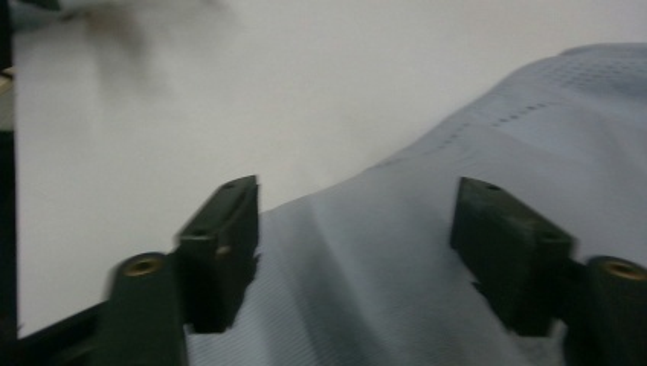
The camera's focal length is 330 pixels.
Measure how far pixel (572, 124) and the fabric at (426, 252) are from each other. Use a full sentence.

The distance from pixel (572, 124) to the fabric at (426, 252) is 0.117 m.

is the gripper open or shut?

open

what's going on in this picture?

a black two-fingered gripper is positioned over a piece of grey-blue cloth on a pale surface.

Can you estimate how far pixel (620, 218) is from pixel (371, 209)? Use a full sentence.

The straight-line distance between pixel (371, 209) and pixel (620, 218) is 0.113 m.

Find the depth of the fabric at (426, 252). Use a full sentence.

The fabric at (426, 252) sits 0.146 m from the camera.

